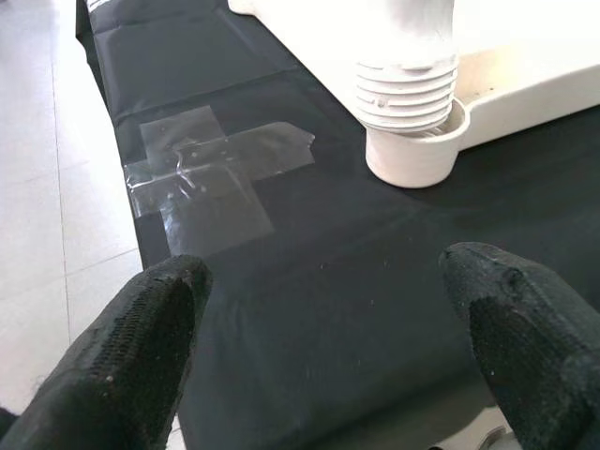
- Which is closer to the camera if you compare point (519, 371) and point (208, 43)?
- Point (519, 371) sits closer.
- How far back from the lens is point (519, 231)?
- Around 21.1 cm.
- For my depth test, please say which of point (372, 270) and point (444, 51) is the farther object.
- It would be point (372, 270).
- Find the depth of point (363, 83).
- The depth is 18.9 cm.
